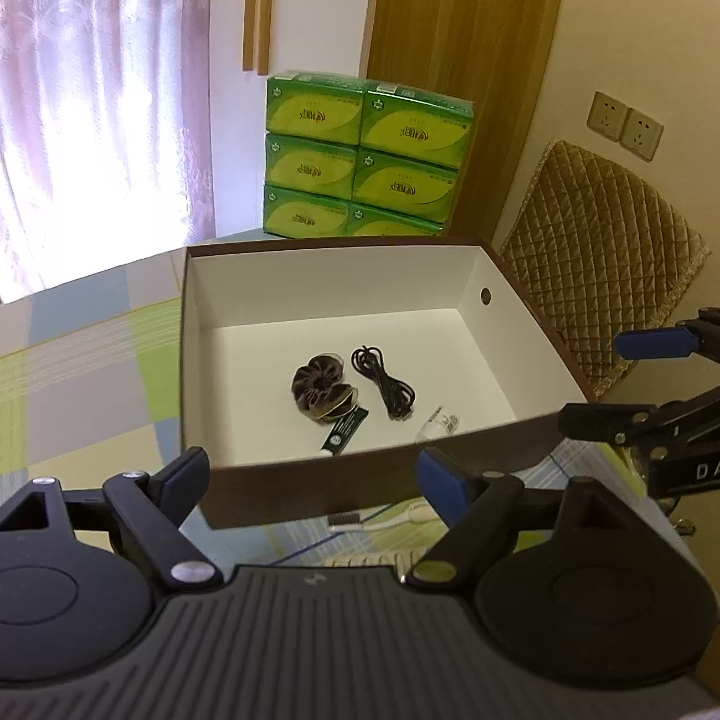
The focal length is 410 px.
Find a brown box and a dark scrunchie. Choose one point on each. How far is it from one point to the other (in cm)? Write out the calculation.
Brown box: at (454, 328), depth ≈ 51.6 cm
Dark scrunchie: at (318, 393), depth ≈ 39.4 cm
Difference across the image ≈ 19.1 cm
Depth difference = 51.6 - 39.4 = 12.2 cm
Straight-line distance = √(difference across the image² + depth difference²) = √(19.1² + 12.2²) = 22.7 cm
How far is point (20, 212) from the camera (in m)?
1.054
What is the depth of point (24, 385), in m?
0.397
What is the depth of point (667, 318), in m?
0.628
